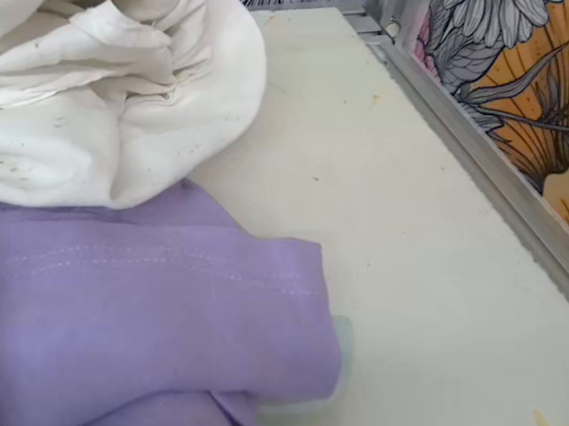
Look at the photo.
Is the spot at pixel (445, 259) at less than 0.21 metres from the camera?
no

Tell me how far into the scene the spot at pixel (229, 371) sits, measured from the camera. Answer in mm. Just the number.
167

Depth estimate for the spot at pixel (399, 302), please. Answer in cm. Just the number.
26.0

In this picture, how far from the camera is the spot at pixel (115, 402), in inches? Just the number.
5.6

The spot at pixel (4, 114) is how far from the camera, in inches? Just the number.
6.9

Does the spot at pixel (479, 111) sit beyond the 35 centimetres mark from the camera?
yes

